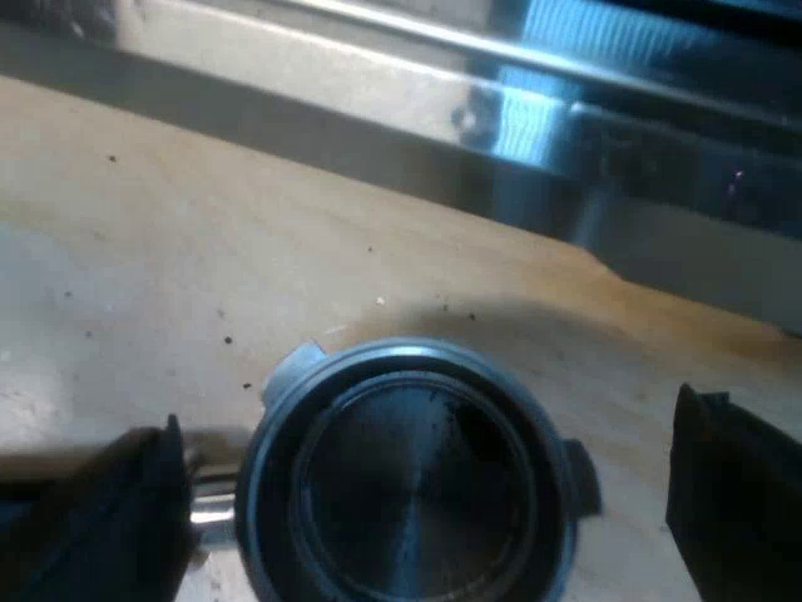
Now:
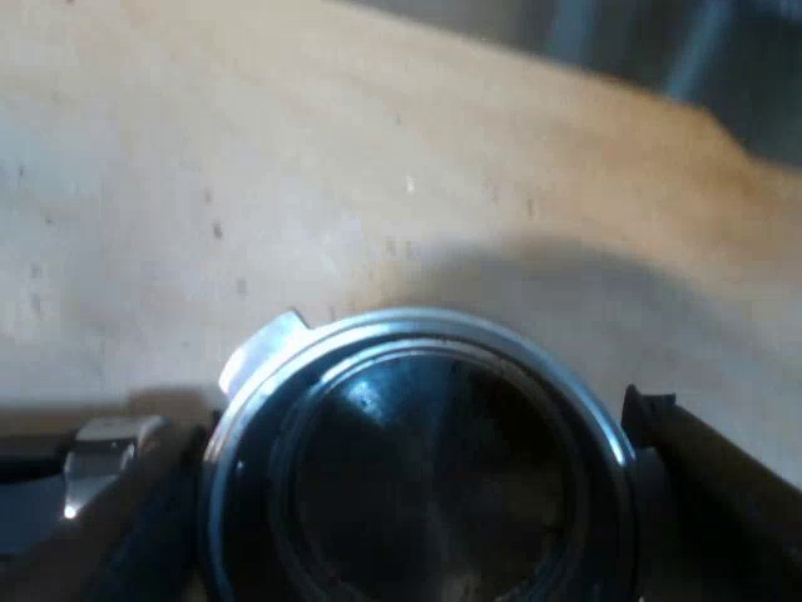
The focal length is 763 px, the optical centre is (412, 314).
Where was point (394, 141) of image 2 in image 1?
[368, 268]
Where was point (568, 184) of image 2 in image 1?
[499, 301]
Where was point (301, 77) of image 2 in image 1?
[297, 220]
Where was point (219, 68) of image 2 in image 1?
[233, 213]
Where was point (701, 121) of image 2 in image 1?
[593, 255]
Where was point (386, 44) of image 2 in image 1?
[362, 198]
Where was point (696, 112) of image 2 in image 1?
[589, 249]
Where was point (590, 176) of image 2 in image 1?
[515, 294]
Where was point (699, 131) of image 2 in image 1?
[592, 263]
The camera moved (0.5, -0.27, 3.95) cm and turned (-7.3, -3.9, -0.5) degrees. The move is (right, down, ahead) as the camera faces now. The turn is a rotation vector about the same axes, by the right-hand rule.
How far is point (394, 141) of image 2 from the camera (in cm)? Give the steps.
Same point in image 1: (368, 268)
Lens distortion: small
Corrected for the turn = (368, 268) rotated by (7.3, 3.9, 0.5) degrees = (421, 169)
Shift in y = 169 - 141 = 28 px
Pixels from centre = 169 - 314 = -145 px
Depth = (focal length × move down - pixels from centre × move ahead) / shift = (763 × (-0.27) - (-145) × 3.95) / 28 = (-206.01 - (-572.75)) / 28 = 366.74 / 28 = 13.1 cm
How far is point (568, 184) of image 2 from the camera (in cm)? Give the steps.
Same point in image 1: (499, 301)
Lens distortion: small
Corrected for the turn = (499, 301) rotated by (7.3, 3.9, 0.5) degrees = (554, 203)
Shift in y = 203 - 184 = 19 px
Pixels from centre = 203 - 314 = -111 px
Depth = (focal length × move down - pixels from centre × move ahead) / shift = (763 × (-0.27) - (-111) × 3.95) / 19 = (-206.01 - (-438.45)) / 19 = 232.44 / 19 = 12.2 cm
